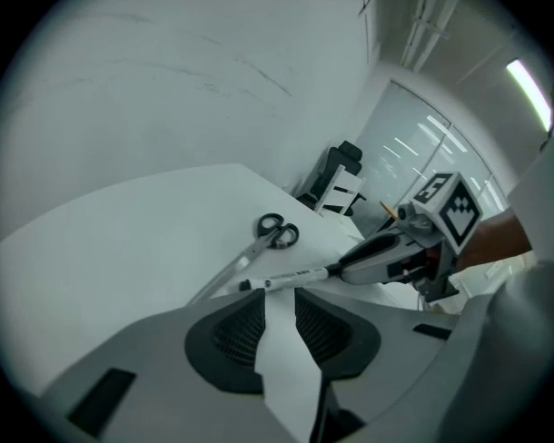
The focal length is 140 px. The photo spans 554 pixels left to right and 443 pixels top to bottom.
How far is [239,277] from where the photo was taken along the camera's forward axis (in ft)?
0.436

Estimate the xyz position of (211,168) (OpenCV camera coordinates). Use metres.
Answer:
(-0.149, -0.120, 0.284)

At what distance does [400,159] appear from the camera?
1.467m

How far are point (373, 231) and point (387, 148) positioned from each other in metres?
1.322

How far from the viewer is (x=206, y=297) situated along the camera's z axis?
0.347 feet

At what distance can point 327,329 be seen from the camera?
64mm

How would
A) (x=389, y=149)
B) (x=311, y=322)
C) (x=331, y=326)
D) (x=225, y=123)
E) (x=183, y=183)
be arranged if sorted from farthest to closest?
(x=389, y=149), (x=225, y=123), (x=183, y=183), (x=311, y=322), (x=331, y=326)

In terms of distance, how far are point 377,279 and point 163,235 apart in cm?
25.2

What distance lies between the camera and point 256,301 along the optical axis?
93 mm

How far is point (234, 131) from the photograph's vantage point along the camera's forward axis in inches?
19.33

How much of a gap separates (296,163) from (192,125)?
1.022m

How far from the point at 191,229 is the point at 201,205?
0.161 feet

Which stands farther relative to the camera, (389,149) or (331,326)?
(389,149)

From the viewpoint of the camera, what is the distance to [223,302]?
0.081m

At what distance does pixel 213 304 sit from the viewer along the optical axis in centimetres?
7.7

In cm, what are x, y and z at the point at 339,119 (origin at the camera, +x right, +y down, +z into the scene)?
(70.4, -117.4, 127.5)

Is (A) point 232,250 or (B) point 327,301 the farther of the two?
(A) point 232,250

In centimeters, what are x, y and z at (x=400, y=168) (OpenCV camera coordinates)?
(179.9, -77.9, 151.0)

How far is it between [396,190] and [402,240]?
89.74 inches

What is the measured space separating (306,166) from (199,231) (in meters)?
1.547

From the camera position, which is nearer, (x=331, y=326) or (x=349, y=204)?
(x=331, y=326)

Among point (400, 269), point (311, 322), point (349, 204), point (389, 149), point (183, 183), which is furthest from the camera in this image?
point (389, 149)

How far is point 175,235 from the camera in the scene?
13.6cm
